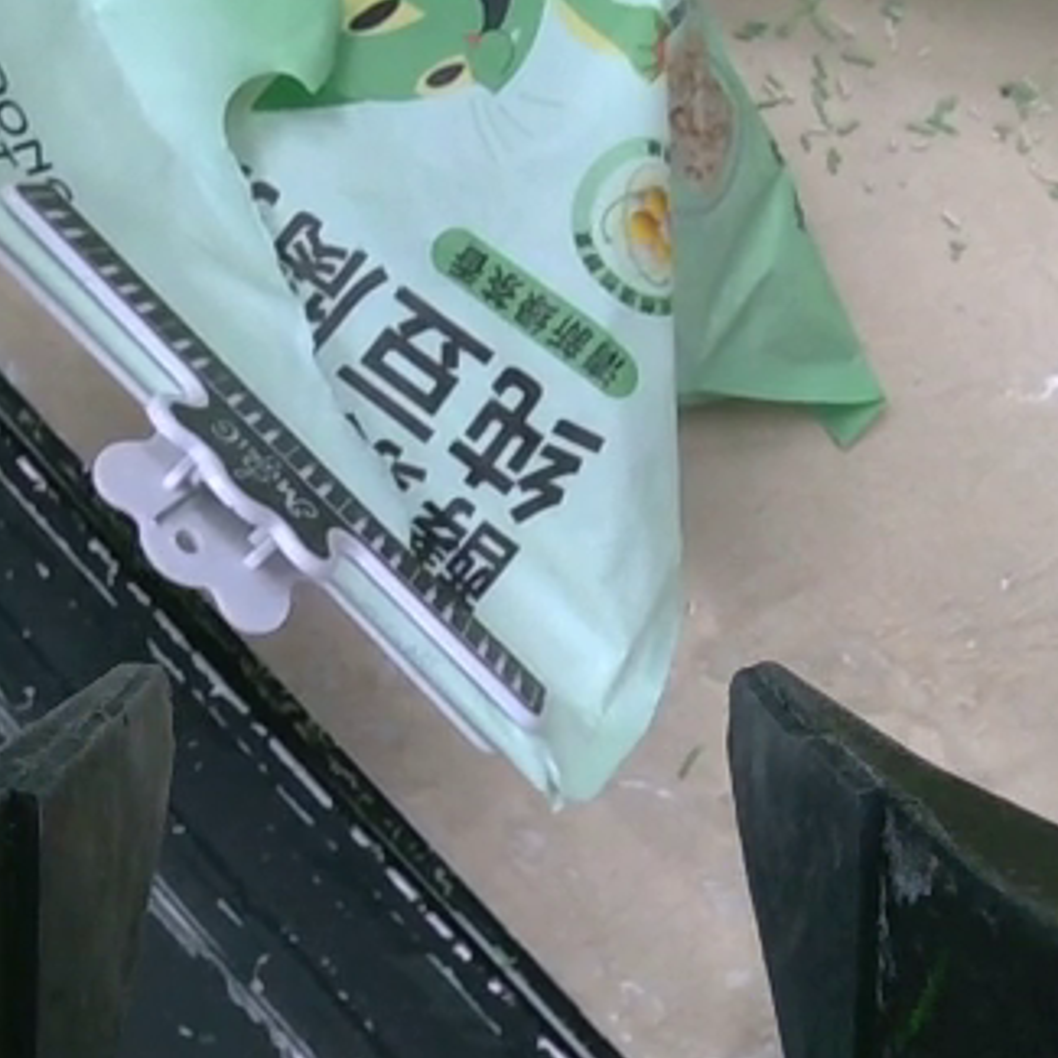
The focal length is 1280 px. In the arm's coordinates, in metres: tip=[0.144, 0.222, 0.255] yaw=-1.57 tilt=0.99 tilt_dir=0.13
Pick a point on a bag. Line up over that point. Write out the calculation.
Bag: pixel (369, 314)
Going straight down, the gripper lands at: (573, 679)
Offset right in the image: about -0.045 m
Offset up in the image: about 0.082 m
Image right, in the arm's axes = (cos(yaw), sin(yaw)) = (cos(-1.57), sin(-1.57)) = (0.001, -1.000)
Image up, in the arm's axes = (-sin(yaw), cos(yaw)) = (1.000, 0.001)
Move = offset right * image right + offset up * image up = -0.045 * (0.001, -1.000) + 0.082 * (1.000, 0.001) = (0.082, 0.045) m
Goal = tip + move = (0.144, 0.222) + (0.082, 0.045) = (0.226, 0.267) m
Length of the move = sqrt(0.082^2 + 0.045^2) = 0.094 m
Lined up before moving (within 0.02 m)? 0.094 >= 0.02, so no
